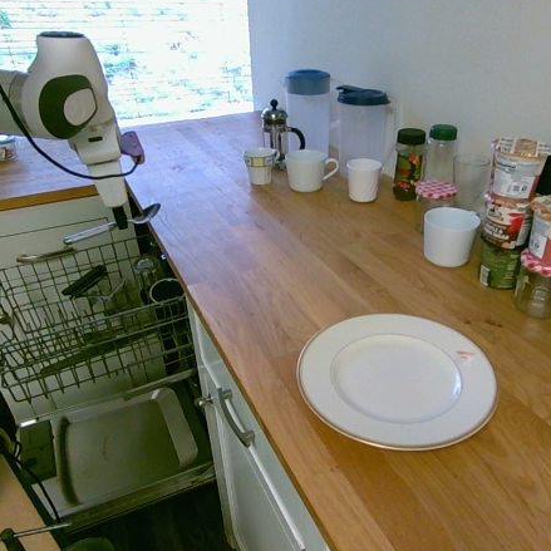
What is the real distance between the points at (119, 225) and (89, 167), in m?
0.178
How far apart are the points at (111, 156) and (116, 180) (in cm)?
3.9
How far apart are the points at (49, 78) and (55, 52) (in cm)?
5.3
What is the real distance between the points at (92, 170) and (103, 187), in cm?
3.1
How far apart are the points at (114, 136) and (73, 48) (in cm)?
13.7
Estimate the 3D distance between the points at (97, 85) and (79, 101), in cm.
6.5
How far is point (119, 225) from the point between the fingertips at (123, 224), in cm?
1.2
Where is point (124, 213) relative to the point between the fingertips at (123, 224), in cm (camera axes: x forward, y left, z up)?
-2.6, -1.3, 1.6
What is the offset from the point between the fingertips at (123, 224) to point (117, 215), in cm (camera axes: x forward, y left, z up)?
-3.1, -0.1, 1.2
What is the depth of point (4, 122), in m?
0.690
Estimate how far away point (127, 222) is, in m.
0.947
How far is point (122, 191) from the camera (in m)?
0.812
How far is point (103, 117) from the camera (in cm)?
78.7
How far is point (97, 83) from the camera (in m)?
0.755
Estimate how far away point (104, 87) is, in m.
0.773
